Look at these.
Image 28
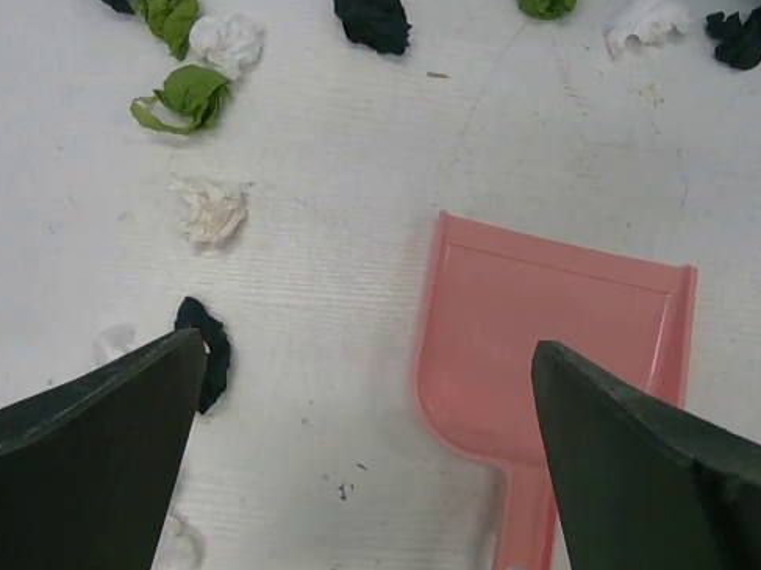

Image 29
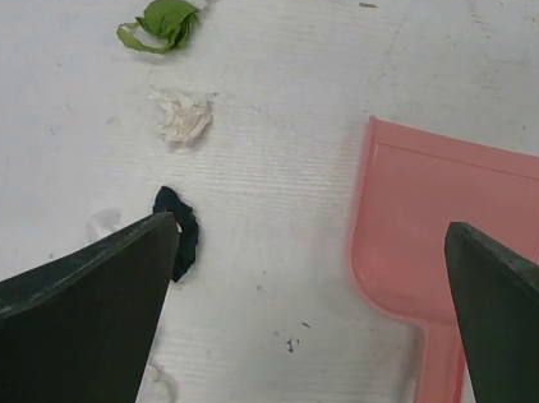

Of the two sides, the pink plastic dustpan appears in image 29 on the right.
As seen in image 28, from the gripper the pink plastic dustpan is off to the right.
